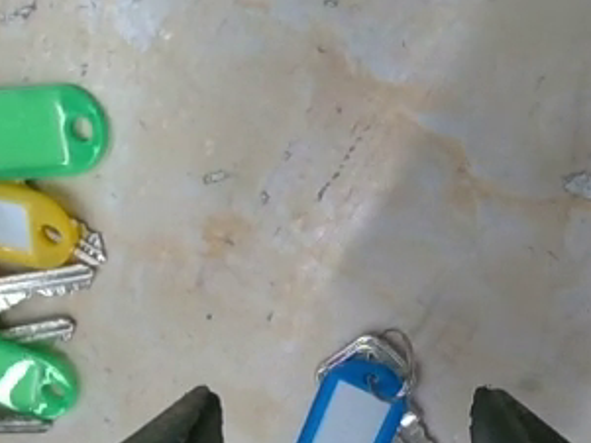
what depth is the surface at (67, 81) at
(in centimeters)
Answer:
19.7 centimeters
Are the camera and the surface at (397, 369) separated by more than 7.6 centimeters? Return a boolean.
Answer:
true
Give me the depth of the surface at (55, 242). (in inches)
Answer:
8.1 inches
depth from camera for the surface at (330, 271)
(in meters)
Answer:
0.187 meters
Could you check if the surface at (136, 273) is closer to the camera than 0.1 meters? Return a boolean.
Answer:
false
